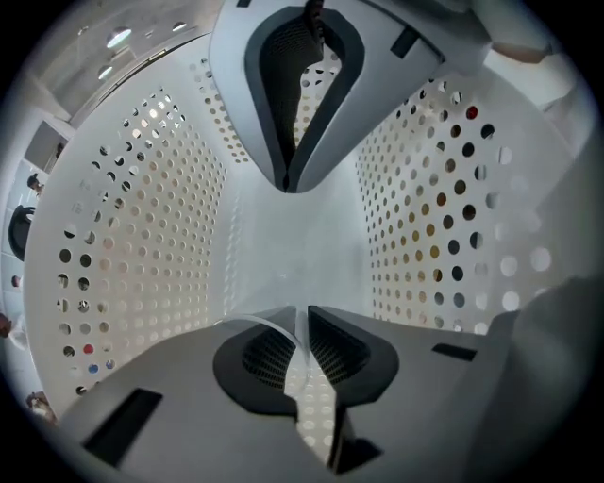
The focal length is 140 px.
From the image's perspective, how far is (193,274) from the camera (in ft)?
0.522

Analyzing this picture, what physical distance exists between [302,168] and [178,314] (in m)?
0.202

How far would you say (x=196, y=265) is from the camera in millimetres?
165

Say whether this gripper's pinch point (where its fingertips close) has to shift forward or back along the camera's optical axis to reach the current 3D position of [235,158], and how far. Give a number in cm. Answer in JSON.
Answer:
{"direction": "forward", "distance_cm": 9.6}

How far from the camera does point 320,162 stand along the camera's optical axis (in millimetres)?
65

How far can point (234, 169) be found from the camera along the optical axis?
22.1cm

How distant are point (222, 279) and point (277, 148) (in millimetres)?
209

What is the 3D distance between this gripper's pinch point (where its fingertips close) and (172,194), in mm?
190

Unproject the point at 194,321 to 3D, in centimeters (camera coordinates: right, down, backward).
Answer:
(-13.9, 11.0, -14.8)

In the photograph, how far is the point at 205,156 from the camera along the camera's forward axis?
170 millimetres

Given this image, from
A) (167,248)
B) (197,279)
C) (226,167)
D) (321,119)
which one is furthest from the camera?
(226,167)

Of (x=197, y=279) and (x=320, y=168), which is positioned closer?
(x=320, y=168)

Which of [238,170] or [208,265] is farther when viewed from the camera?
[238,170]

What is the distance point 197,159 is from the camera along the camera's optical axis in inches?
6.24

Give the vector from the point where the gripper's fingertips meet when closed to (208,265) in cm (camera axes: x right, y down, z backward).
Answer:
(-14.0, -1.4, -7.4)

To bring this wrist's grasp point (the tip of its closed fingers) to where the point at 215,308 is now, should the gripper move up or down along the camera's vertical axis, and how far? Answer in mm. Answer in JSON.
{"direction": "down", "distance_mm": 52}

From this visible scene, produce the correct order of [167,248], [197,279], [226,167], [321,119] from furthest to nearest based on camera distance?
1. [226,167]
2. [197,279]
3. [167,248]
4. [321,119]

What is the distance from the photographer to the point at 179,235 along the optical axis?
0.142m

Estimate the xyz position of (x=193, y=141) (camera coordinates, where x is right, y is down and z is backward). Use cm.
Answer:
(-14.4, -13.2, -14.5)

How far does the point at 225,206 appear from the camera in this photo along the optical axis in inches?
8.59

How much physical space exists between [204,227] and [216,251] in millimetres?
42

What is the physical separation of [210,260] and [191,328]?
0.099 metres

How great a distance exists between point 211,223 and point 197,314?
0.133 meters

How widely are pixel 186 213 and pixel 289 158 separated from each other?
0.520ft

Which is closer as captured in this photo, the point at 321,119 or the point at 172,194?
the point at 321,119

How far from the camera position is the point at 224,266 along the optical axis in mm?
208

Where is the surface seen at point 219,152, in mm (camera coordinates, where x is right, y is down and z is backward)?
(-126, -136, -187)
